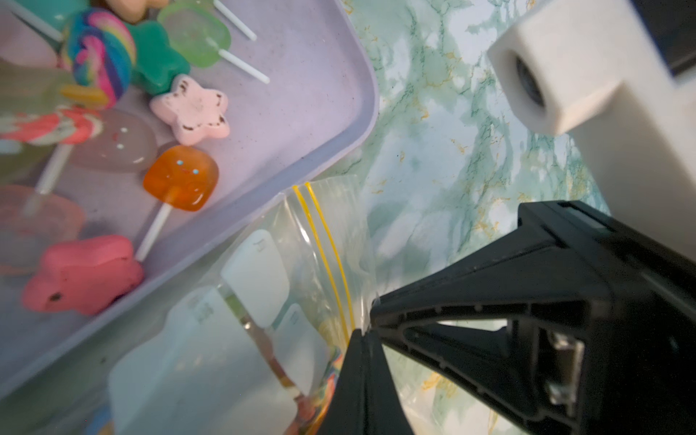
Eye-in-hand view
Which gripper-frame move puts the fingers right at the lilac plastic tray at pixel 301,120, in cm?
Answer:
left: 3.0 / up: 6.8 / forward: 6.5
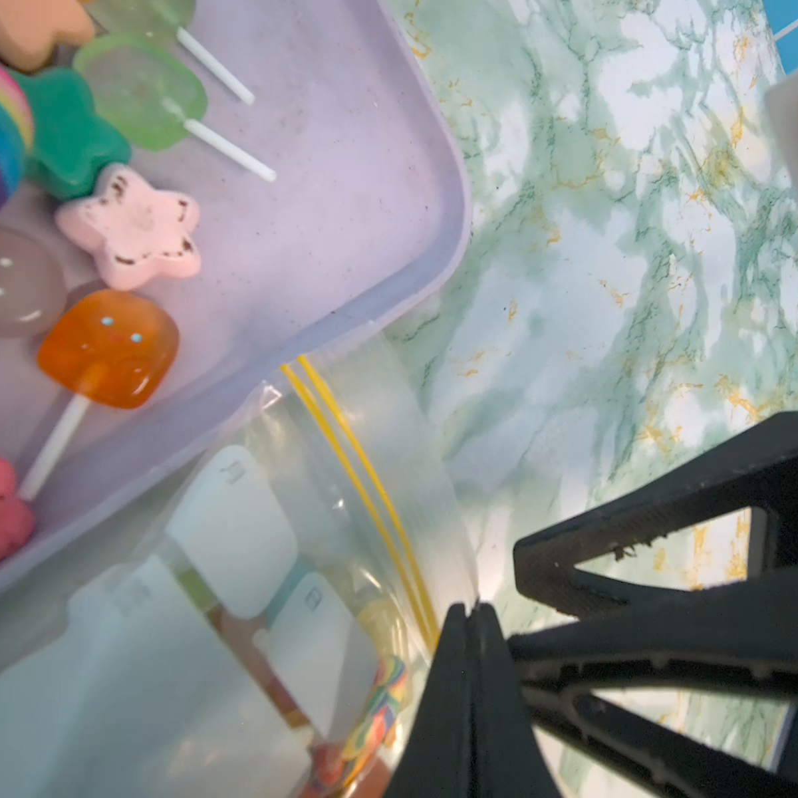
Which gripper-frame move puts the fingers right at the lilac plastic tray at pixel 327,247, in cm?
Answer:
left: 3.8 / up: 6.1 / forward: 6.6
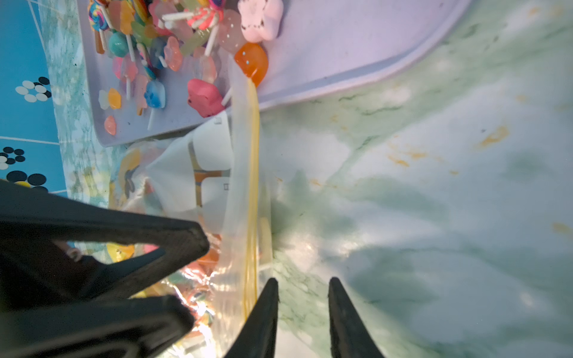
Which gripper-frame move puts the fingers right at the lilac plastic tray at pixel 343,44, in cm?
Answer:
right: 2.0 / up: 9.7 / forward: 4.3
